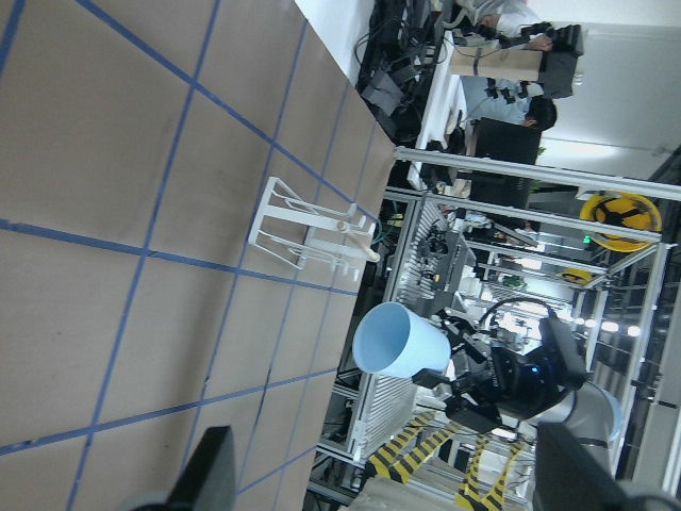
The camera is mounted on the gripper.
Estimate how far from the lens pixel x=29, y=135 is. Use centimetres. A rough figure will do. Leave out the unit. 48
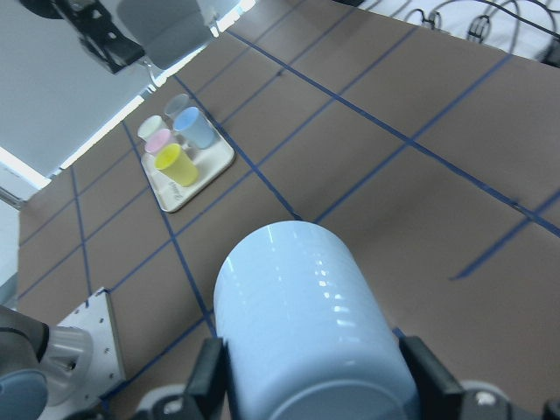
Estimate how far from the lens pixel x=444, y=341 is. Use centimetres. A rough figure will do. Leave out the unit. 51
